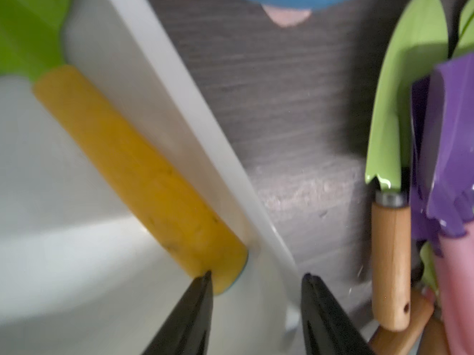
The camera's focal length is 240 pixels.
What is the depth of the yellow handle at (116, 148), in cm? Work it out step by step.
Physical size ≈ 9.6 cm
Edges: (47, 72), (234, 280)
Apparent size = √((234 - 47)² + (280 - 72)²) = 280 px
Distance = focal length × physical size / apparent size = 240 × 9.6 / 280 = 8.2 cm
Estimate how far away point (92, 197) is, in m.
0.11
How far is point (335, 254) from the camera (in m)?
0.16
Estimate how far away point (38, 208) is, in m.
0.10
